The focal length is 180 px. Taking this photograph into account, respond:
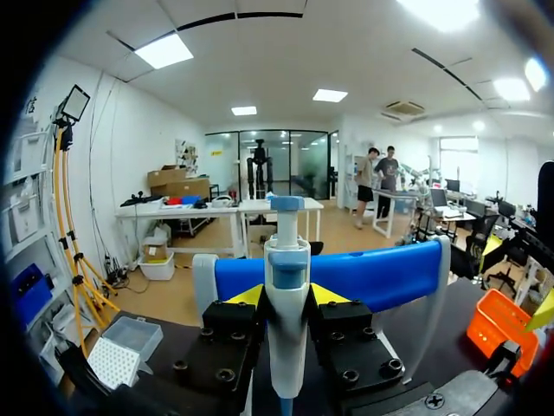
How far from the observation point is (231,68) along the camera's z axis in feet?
6.29

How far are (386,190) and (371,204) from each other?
1.23 metres

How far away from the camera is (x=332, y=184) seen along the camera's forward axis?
5935 millimetres

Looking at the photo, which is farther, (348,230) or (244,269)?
(348,230)

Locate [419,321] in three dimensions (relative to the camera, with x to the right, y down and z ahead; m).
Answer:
(0.344, 0.269, 0.321)

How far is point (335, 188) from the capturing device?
5917mm

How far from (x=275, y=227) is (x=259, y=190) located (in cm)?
78.6

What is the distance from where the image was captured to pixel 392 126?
4123 millimetres

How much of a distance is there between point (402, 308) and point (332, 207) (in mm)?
4624

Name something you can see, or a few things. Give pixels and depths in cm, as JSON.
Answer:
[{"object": "blue collar", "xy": [287, 259], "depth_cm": 9.6}]

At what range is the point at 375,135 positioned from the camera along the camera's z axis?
4.16 metres

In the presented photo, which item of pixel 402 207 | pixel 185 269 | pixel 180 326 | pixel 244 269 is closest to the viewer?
pixel 244 269

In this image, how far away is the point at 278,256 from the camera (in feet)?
0.32

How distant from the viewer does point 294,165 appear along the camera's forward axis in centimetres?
565.1

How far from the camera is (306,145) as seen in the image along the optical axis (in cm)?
550.0

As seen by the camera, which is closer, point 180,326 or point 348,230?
point 180,326

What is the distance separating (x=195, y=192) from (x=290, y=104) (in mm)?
2887

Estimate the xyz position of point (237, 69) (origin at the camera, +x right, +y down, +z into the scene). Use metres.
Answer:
(-0.709, -2.163, 1.997)
